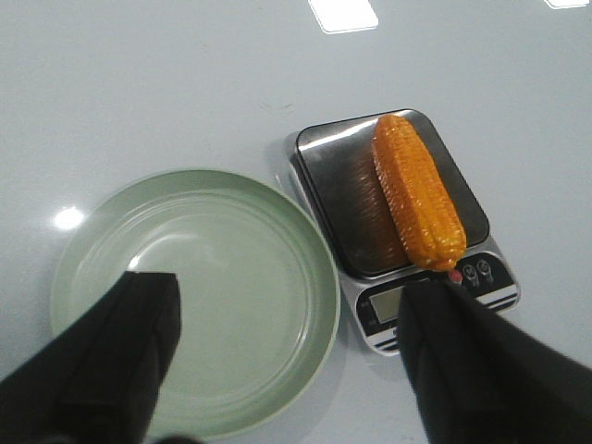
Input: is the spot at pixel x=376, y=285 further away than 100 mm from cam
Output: yes
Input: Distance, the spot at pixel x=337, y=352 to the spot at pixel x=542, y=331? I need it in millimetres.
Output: about 182 mm
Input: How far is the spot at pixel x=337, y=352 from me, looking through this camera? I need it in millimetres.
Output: about 343 mm
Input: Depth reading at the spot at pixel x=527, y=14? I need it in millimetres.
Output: about 602 mm
